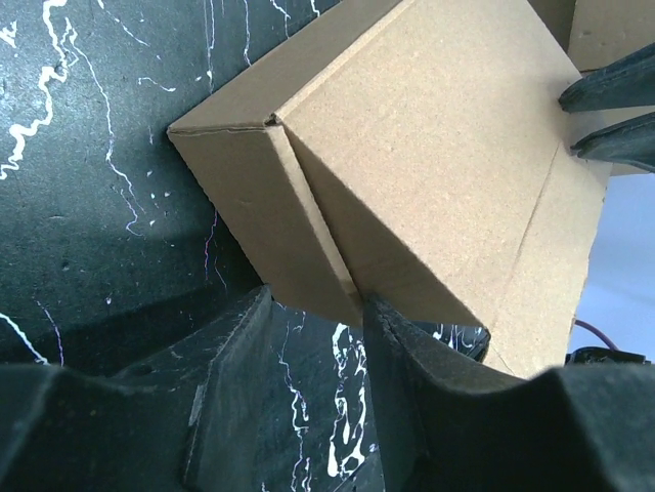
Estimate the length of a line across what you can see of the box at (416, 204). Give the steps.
True size ≈ 15.9 cm
Edge pixels: (276, 297), (560, 110)
Size in pixels = √((560 - 276)² + (297 - 110)²) = 340 px
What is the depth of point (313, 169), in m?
0.114
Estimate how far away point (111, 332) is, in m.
0.133
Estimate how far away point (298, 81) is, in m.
0.121
